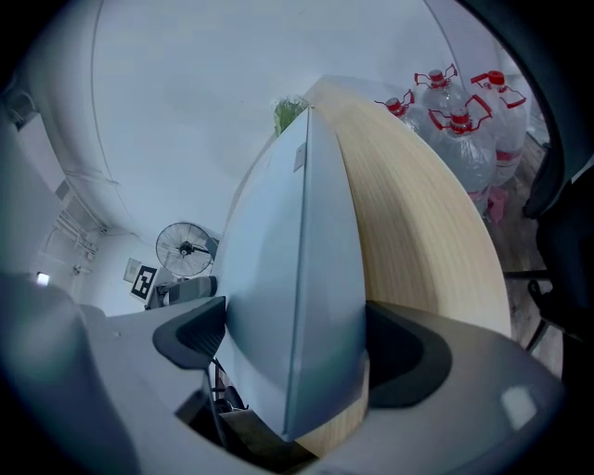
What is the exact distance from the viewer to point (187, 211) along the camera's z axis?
1.192 metres

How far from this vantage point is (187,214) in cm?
123.3

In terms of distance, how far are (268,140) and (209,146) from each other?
387mm

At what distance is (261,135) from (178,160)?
2.104 ft

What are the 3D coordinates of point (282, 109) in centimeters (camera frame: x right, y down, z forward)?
(-3.6, -36.3, 32.7)

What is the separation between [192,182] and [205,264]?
4.854 ft

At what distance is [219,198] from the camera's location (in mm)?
1101

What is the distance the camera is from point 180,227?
1.418m

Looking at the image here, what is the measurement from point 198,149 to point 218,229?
915 millimetres

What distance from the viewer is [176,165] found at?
791mm

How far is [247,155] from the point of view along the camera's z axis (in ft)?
2.627

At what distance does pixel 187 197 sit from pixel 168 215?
468 mm

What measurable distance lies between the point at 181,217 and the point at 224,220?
0.501m

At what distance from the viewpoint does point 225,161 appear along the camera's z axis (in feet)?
2.720

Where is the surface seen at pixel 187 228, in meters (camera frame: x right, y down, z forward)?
(-1.292, -0.079, 1.446)

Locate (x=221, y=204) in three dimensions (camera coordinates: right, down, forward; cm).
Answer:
(-65.6, -27.4, 115.8)

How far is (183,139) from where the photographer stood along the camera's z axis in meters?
0.646

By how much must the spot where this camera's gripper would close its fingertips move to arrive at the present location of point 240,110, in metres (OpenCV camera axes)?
(-0.273, -0.697, 0.454)

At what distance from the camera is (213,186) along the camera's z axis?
99.3cm
